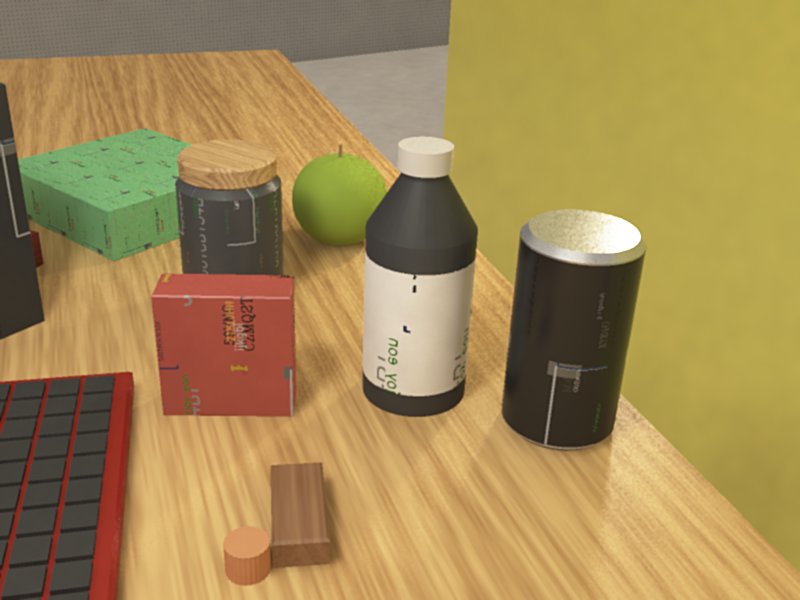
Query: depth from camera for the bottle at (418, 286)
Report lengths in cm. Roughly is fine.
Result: 49 cm.
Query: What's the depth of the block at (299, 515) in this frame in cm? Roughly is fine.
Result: 43 cm.
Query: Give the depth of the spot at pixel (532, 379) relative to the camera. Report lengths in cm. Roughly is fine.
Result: 49 cm.
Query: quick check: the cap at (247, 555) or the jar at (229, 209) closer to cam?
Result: The cap.
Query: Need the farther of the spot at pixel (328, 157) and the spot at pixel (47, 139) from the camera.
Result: The spot at pixel (47, 139).
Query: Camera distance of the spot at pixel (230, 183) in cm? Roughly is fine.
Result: 58 cm.
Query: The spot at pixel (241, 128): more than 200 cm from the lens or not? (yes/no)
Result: No.
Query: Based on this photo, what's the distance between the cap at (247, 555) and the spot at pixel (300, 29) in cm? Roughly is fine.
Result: 403 cm.
